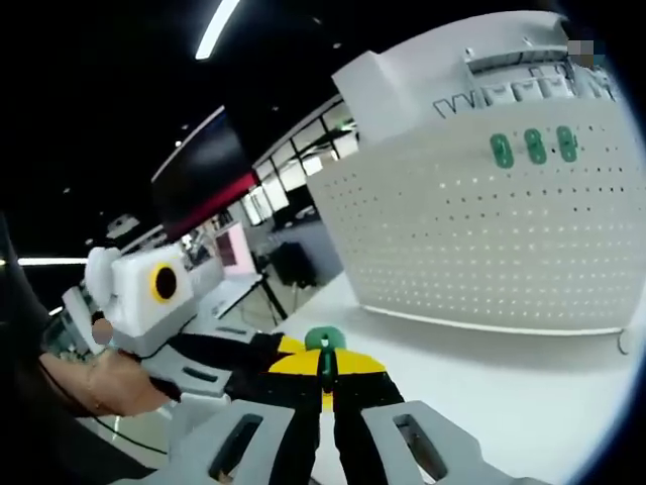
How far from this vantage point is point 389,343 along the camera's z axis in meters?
0.41

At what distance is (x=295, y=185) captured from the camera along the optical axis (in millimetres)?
4978

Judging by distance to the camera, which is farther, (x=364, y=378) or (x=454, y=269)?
(x=454, y=269)

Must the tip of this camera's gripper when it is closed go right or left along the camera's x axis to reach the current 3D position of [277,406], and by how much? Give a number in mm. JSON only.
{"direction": "left", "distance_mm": 27}

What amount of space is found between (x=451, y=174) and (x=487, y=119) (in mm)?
99

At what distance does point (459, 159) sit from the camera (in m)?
0.23

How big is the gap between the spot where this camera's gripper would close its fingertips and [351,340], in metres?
0.38

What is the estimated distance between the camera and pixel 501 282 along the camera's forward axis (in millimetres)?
258

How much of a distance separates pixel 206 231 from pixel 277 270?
2.29m

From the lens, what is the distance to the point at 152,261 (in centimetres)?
10.5

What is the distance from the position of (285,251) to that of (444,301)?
256.8cm

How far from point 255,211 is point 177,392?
6.16 metres

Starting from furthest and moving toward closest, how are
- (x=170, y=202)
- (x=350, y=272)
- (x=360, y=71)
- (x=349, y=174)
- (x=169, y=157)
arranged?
(x=360, y=71)
(x=170, y=202)
(x=169, y=157)
(x=350, y=272)
(x=349, y=174)

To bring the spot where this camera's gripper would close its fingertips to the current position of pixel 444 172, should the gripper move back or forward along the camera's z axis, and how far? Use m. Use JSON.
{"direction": "forward", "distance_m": 0.128}

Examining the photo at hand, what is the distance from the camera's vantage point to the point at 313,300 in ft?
2.38

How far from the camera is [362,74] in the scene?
6.760 ft

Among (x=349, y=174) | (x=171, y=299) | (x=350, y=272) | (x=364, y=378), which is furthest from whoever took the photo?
(x=350, y=272)

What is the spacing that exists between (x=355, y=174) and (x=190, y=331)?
347mm

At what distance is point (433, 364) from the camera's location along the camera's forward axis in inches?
12.24

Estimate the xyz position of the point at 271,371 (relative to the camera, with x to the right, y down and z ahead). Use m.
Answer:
(-0.024, 0.051, 0.078)

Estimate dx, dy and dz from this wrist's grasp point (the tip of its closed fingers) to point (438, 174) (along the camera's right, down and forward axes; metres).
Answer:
(0.149, -0.164, 0.136)

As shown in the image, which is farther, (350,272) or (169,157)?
(169,157)

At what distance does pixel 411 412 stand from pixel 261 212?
20.166 ft

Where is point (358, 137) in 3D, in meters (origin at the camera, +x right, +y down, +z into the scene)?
(0.431, -1.514, 2.595)

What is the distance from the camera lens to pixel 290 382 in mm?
71

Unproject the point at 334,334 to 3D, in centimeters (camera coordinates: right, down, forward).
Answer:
(0.5, 5.3, 12.6)

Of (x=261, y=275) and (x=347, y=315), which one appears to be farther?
(x=261, y=275)
